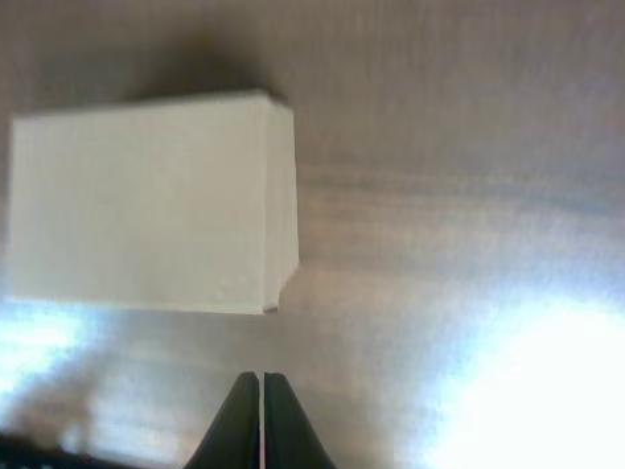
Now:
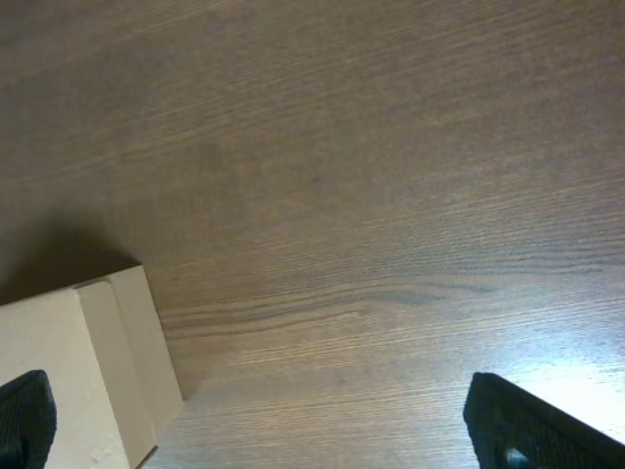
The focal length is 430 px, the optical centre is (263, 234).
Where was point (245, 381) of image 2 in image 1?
[369, 252]
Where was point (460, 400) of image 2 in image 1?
[589, 319]
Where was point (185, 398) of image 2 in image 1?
[301, 259]
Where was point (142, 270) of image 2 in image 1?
[293, 115]
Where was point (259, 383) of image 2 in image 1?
[383, 258]
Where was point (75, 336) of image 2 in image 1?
[254, 151]
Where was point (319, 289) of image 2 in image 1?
[480, 177]
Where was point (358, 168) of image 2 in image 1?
[574, 52]
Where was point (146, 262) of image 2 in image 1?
[298, 107]
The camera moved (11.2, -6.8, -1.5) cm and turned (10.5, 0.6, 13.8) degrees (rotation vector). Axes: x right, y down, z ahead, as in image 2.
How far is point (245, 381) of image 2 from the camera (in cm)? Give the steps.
Same point in image 1: (369, 252)
Lens distortion: small
Without the rotation = (369, 252) rotated by (-10.5, -0.6, -13.8) degrees = (377, 305)
Disparity in x = 377 - 245 = 132 px
Pixels from centre = 377 - 263 = 114 px
Depth = (focal length * move right - pixels from centre * move ahead) / disparity = (430 * 11.2 - 114 * (-1.5)) / 132 = (4816 - (-171)) / 132 = 4987 / 132 = 37.8 cm
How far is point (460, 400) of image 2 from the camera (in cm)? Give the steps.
Same point in image 1: (589, 319)
Lens distortion: small
Without the rotation = (589, 319) rotated by (-10.5, -0.6, -13.8) degrees = (615, 319)
Disparity in x = 615 - 460 = 155 px
Pixels from centre = 615 - 263 = 352 px
Depth = (focal length * move right - pixels from centre * move ahead) / disparity = (430 * 11.2 - 352 * (-1.5)) / 155 = (4816 - (-528)) / 155 = 5344 / 155 = 34.5 cm
